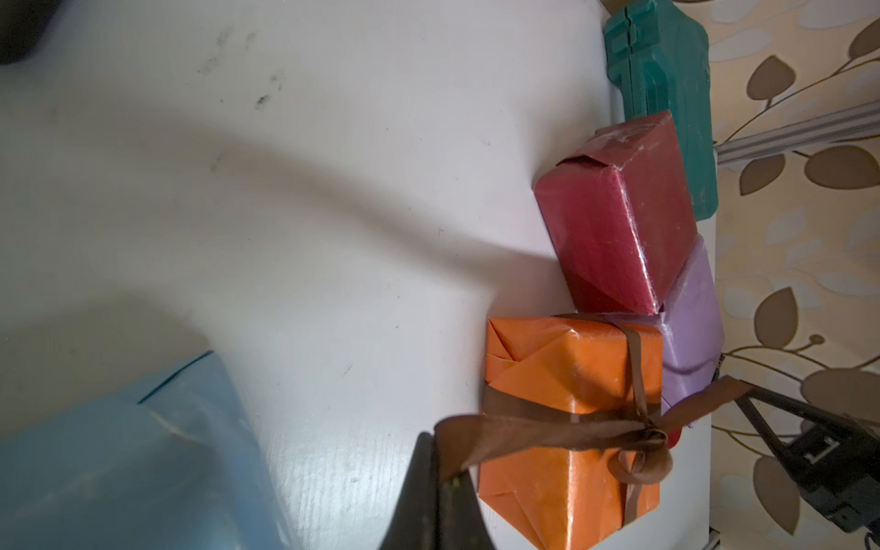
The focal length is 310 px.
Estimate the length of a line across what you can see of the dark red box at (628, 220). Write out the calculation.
Actual span ≈ 14.4 cm
Edges: (552, 242), (690, 204)
Apparent span = √((690 - 552)² + (242 - 204)²) = 143 px
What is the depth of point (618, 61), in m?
0.360
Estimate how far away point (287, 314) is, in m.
0.167
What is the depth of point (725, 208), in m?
0.673
